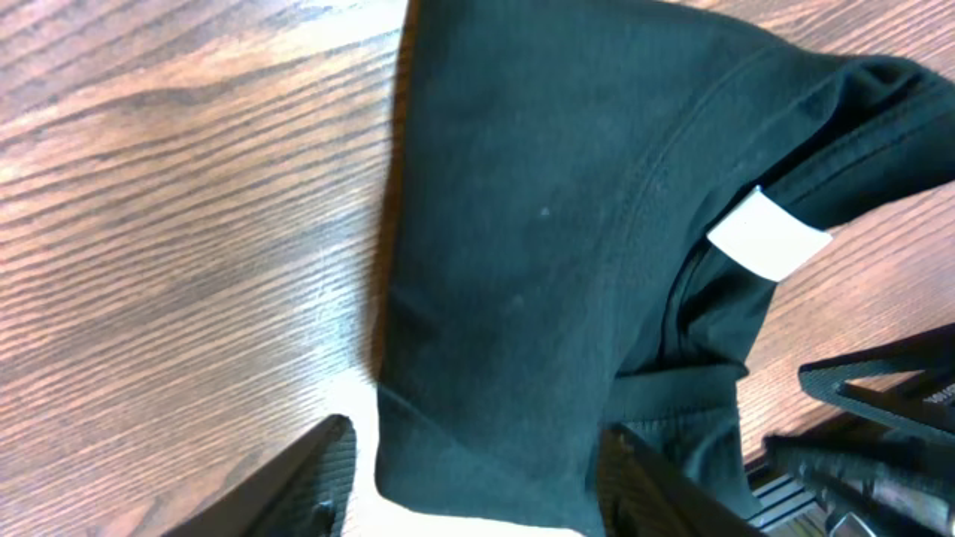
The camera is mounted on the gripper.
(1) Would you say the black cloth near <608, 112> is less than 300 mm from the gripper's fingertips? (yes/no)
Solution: yes
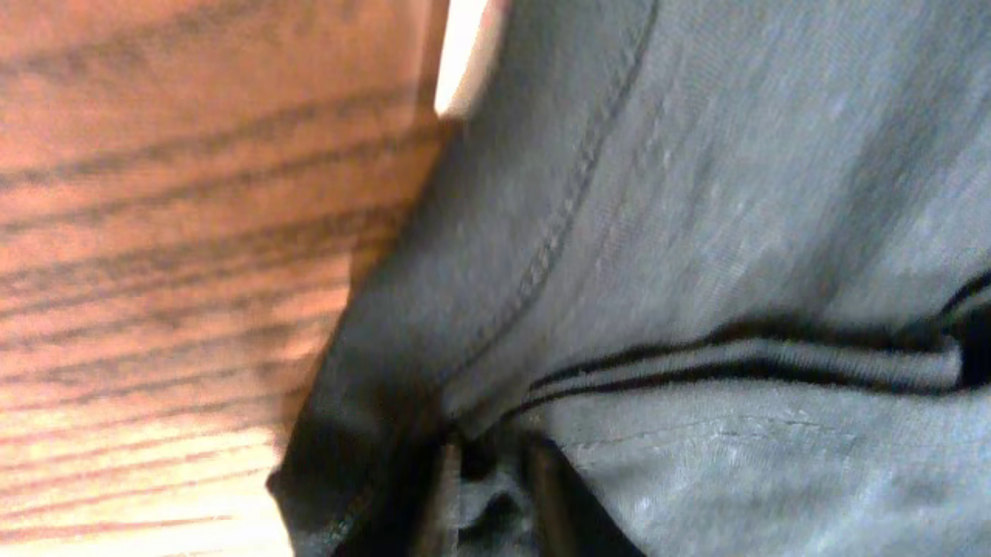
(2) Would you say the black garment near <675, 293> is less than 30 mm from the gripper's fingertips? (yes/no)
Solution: no
